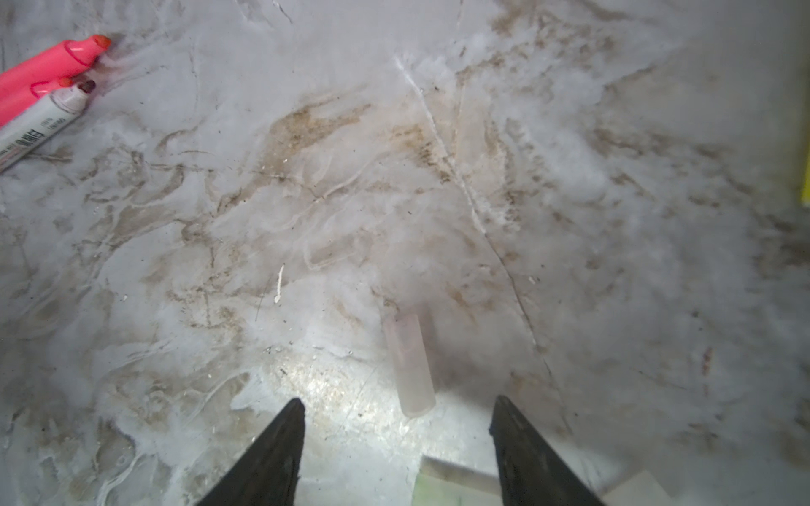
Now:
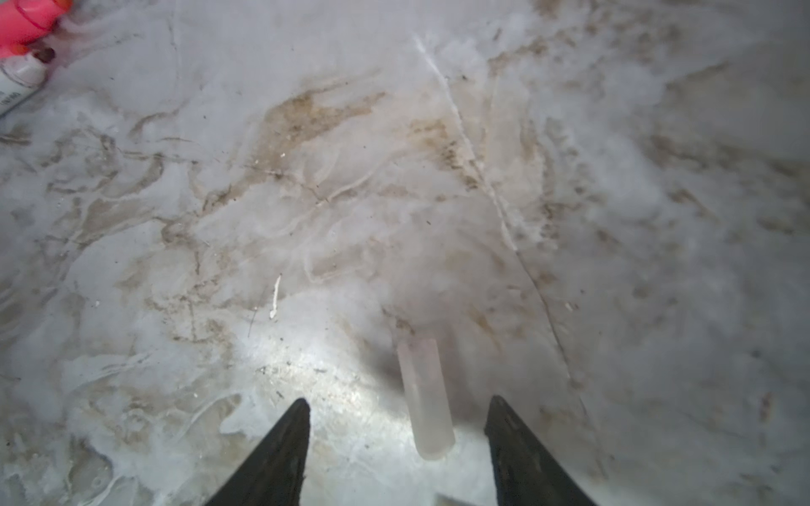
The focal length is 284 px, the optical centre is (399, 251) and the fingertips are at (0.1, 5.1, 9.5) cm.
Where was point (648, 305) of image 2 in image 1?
[599, 275]
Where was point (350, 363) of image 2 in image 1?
[344, 340]
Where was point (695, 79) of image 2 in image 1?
[628, 80]
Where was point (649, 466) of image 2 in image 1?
[608, 420]
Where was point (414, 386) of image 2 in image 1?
[400, 356]
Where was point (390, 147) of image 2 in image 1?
[376, 150]
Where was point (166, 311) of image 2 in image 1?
[185, 301]
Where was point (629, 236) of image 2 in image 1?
[580, 216]
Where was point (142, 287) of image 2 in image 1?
[164, 281]
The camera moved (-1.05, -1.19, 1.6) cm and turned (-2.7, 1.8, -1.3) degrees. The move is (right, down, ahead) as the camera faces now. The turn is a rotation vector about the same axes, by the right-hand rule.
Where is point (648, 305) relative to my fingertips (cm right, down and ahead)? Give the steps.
In image 1: (599, 275)
Lens distortion: small
With the camera's turn undone = (599, 275) rotated by (2.7, -1.8, 1.3) degrees = (585, 266)
Shift in x = 585 - 648 = -63 px
Pixels from centre = 585 - 399 = 186 px
Depth = (focal length * move right - pixels from centre * move ahead) / shift = (284 * (-1.05) - 186 * 1.6) / (-63) = (-298.2 - 297.6) / (-63) = -595.8 / (-63) = 9.5 cm
Right of the camera = (x - centre x) * depth / focal length = (648 - 399) * 9.5 / 284 = 8.3 cm
Down from the camera = (y - centre y) * depth / focal length = (305 - 251) * 9.5 / 284 = 1.8 cm
Offset = (right, down, depth) - fingertips = (8.3, 1.8, 9.5) - (0.1, 5.1, 9.5) = (8.2, -3.3, 0.0) cm
If I closed now, would that point be between the fingertips? no
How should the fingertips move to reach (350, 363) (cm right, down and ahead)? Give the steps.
In image 1: (344, 340)
Lens distortion: small
With the camera's turn undone = (344, 340) rotated by (2.7, -1.8, 1.3) degrees = (334, 325)
Shift in y = 325 - 363 = -38 px
Pixels from centre = 325 - 251 = 74 px
Depth = (focal length * move down - pixels from centre * move ahead) / shift = (284 * (-1.19) - 74 * 1.6) / (-38) = (-337.96 - 118.4) / (-38) = -456.36 / (-38) = 12.0 cm
Right of the camera ~ -2.1 cm
Down from the camera ~ 4.4 cm
Offset = (right, down, depth) - fingertips = (-2.1, 4.4, 12.0) - (0.1, 5.1, 9.5) = (-2.2, -0.7, 2.5) cm
If I closed now, would that point be between the fingertips? no
